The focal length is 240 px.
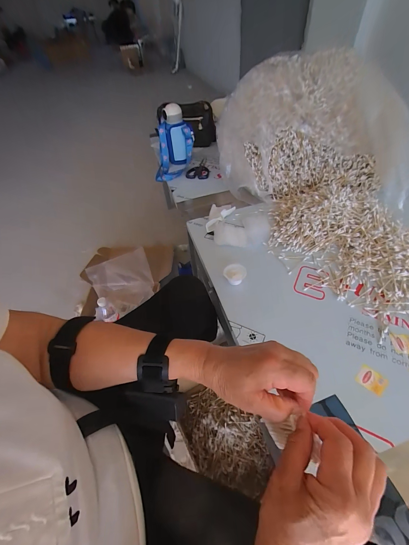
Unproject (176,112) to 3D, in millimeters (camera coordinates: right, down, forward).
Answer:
(-106, -596, 897)

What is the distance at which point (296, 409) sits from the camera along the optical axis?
0.24 meters

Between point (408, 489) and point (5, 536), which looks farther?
point (408, 489)

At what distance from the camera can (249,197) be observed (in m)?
0.79

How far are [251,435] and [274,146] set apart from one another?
865mm

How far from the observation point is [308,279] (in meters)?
0.58

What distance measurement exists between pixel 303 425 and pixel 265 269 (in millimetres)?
418

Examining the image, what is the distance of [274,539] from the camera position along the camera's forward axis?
0.597 ft

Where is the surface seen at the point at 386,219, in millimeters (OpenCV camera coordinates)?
(488, -142, 643)

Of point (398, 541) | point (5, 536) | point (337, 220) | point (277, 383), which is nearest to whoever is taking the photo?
point (5, 536)

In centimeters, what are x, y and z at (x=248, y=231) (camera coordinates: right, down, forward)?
(12.8, -12.0, 70.7)

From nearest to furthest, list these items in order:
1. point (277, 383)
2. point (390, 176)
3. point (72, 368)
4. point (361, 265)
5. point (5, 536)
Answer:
point (5, 536) → point (277, 383) → point (72, 368) → point (361, 265) → point (390, 176)

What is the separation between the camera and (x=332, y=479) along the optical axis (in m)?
0.18

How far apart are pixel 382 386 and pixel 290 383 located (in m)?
0.32

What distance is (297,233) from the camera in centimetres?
64.5

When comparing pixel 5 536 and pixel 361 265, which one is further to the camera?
pixel 361 265

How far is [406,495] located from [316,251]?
18.68 inches

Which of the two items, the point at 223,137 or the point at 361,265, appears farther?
the point at 223,137

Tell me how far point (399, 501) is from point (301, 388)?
0.949 feet

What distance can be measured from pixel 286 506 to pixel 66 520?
0.512 feet

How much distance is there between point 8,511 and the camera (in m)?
0.13

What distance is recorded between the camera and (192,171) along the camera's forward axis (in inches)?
38.76

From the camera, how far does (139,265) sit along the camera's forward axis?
1.07 metres
